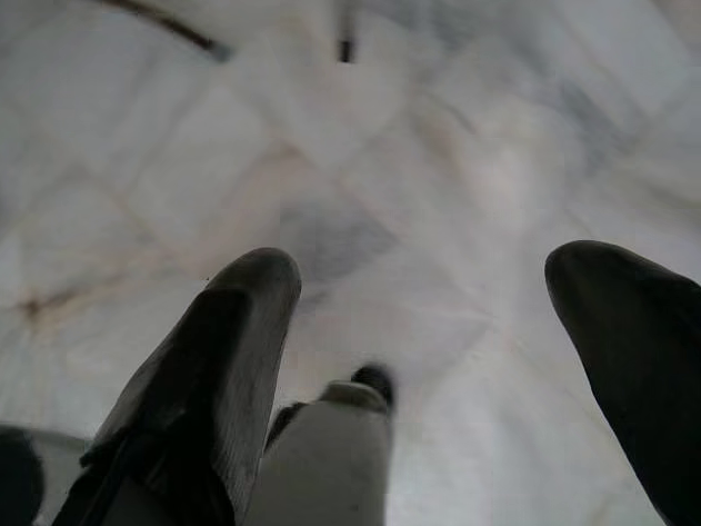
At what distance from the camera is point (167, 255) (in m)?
0.740

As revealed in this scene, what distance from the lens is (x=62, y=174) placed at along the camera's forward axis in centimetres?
83.0

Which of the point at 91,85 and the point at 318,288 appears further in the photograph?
the point at 91,85

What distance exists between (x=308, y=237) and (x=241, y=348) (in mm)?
616

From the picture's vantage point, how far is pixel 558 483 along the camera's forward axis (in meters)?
0.603

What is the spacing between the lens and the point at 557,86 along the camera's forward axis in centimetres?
67.6

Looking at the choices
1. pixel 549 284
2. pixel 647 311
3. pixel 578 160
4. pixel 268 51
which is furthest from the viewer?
pixel 268 51

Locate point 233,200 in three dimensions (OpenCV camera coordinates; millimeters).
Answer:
(-188, -101, 728)

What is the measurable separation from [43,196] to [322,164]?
0.540 metres

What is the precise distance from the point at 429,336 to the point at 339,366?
0.136 metres

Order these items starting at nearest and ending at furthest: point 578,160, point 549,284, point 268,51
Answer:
point 549,284
point 578,160
point 268,51

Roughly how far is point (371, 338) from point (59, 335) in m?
0.498

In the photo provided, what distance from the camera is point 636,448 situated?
2.88 inches

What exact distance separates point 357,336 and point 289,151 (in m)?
0.310

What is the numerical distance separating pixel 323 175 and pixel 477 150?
0.764 feet

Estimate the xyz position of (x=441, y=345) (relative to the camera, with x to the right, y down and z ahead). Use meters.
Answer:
(0.129, 0.117, 0.638)

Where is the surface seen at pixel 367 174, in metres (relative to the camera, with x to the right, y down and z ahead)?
(0.025, -0.134, 0.680)

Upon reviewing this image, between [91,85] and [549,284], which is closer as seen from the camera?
[549,284]

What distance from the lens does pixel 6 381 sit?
695mm

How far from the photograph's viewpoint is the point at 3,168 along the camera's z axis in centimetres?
84.2

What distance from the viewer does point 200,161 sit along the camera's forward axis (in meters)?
0.780

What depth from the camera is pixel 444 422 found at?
0.625 meters

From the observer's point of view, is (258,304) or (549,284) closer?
(258,304)
